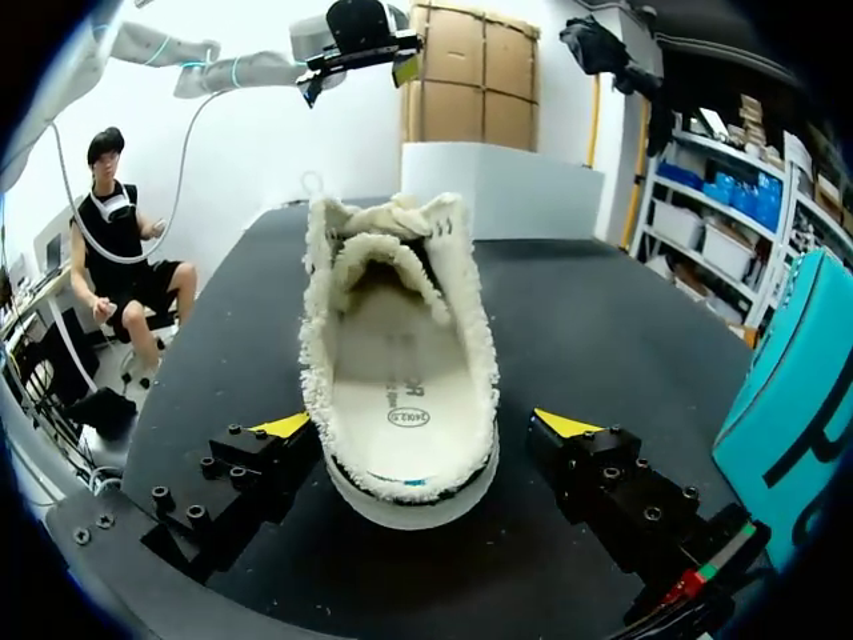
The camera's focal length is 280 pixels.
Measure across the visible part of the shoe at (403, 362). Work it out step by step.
True size ≈ 7.6 cm
Edge pixels: (303, 366), (495, 359)
Size in the image = √((495 - 303)² + (366 - 359)²) = 192 px
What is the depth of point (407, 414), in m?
0.114
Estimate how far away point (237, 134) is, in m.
0.998
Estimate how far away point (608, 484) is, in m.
0.053
